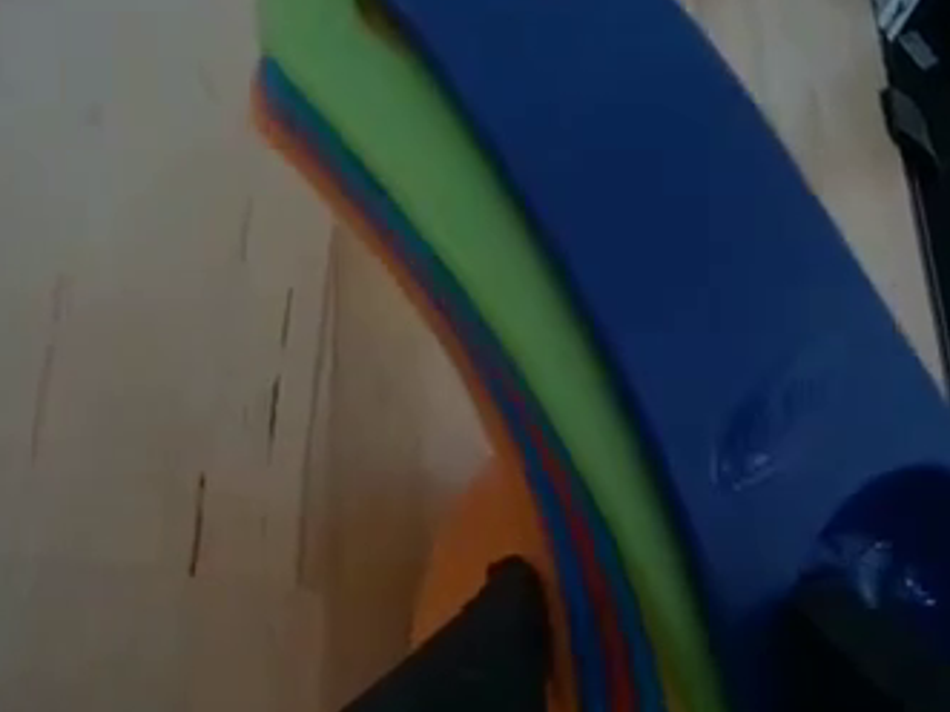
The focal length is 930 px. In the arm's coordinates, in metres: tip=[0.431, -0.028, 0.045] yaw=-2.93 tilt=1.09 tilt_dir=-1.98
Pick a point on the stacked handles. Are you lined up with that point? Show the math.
Stacked handles: at (629, 696)
Going straight down, the gripper lands at: (664, 608)
Offset right in the picture ≈ -0.012 m
Offset up in the picture ≈ -0.013 m
Picture right, in the arm's axes = (cos(yaw), sin(yaw)) = (cos(-2.93), sin(-2.93)) = (-0.978, -0.210)
Picture up, in the arm's axes = (-sin(yaw), cos(yaw)) = (0.210, -0.978)
Move = offset right × picture right + offset up × picture up = -0.012 × (-0.978, -0.210) + (-0.013) × (0.210, -0.978) = (0.009, 0.015) m
Goal = tip + move = (0.431, -0.028) + (0.009, 0.015) = (0.440, -0.013) m
Distance to move = √(0.009² + 0.015²) = 0.017 m
Lined up (within 0.02 m)? 0.017 < 0.02, so yes
